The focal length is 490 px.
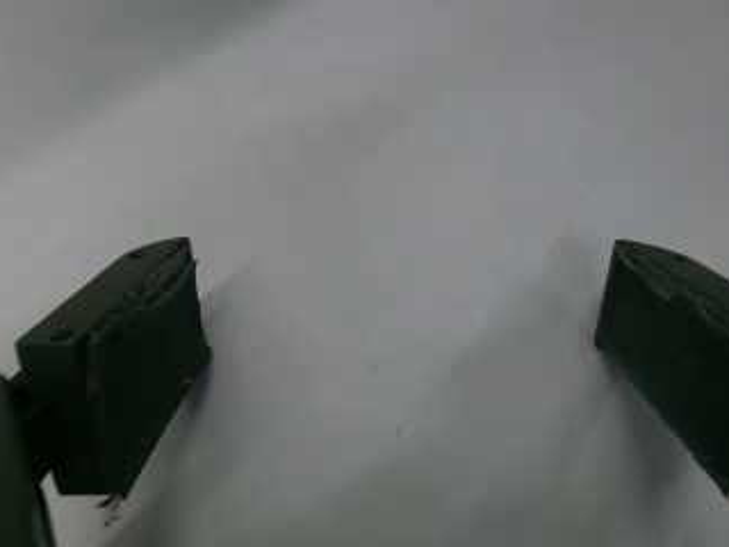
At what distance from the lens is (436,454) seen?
9.0 cm

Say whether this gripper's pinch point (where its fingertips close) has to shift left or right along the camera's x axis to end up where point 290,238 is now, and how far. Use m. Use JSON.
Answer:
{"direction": "left", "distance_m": 0.028}

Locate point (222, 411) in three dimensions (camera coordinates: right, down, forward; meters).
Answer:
(-0.027, 0.026, 0.093)

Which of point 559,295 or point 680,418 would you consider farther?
point 559,295

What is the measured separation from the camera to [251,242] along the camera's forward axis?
109mm

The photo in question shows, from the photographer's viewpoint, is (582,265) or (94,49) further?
(94,49)

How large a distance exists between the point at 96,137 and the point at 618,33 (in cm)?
14.4

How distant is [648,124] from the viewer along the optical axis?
4.91 inches

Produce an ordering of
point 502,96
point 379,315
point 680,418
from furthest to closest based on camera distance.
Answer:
point 502,96 > point 379,315 > point 680,418

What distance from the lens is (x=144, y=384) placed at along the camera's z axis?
0.228ft

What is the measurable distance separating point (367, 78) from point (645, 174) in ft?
0.241

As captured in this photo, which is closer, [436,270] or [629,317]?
[629,317]

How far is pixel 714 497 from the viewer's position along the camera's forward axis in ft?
0.287

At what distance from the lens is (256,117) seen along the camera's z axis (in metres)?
0.124

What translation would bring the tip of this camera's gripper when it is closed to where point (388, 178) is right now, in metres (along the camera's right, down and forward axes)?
(-0.006, -0.029, 0.004)

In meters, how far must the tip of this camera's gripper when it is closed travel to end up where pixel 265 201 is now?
0.041

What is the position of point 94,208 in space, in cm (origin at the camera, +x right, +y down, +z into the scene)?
(-6.2, -1.5, 11.2)

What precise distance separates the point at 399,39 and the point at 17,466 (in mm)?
130

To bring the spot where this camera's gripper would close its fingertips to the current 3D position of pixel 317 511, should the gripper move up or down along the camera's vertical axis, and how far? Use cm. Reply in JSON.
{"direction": "down", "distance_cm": 3.5}

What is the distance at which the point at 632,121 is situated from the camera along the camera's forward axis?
12.5 centimetres

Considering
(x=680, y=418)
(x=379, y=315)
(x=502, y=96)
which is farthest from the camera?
(x=502, y=96)

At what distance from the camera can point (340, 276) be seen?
0.105 meters

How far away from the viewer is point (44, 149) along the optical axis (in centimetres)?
11.9

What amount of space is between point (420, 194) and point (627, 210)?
0.158 ft

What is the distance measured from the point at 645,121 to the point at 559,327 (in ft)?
0.210

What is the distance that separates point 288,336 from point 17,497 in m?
0.057

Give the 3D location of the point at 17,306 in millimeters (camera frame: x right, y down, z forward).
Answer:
(-72, 7, 102)
